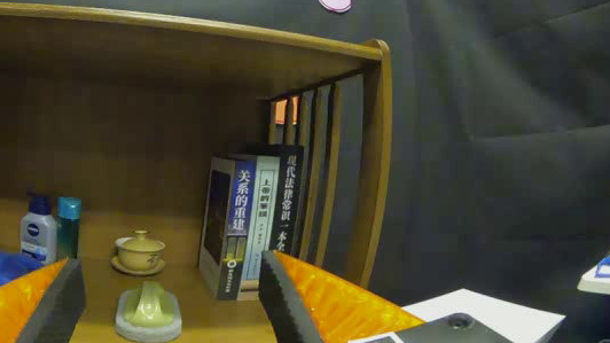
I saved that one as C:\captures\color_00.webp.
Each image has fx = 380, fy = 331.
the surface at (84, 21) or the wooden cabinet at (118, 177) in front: The surface at (84, 21).
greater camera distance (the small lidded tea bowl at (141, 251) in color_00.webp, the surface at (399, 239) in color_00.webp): The surface at (399, 239) in color_00.webp.
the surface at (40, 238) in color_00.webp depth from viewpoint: 49 cm.
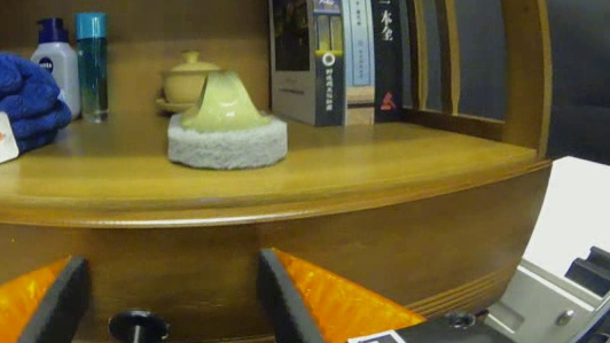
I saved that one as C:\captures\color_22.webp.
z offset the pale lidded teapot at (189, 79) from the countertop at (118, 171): 21 cm.
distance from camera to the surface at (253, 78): 52 cm.
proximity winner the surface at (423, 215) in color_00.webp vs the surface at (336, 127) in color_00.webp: The surface at (336, 127) in color_00.webp.
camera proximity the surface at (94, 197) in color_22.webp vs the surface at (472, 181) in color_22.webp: The surface at (94, 197) in color_22.webp.
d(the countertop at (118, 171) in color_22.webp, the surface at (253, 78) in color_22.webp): 36 cm.
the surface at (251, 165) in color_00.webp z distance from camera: 52 cm.
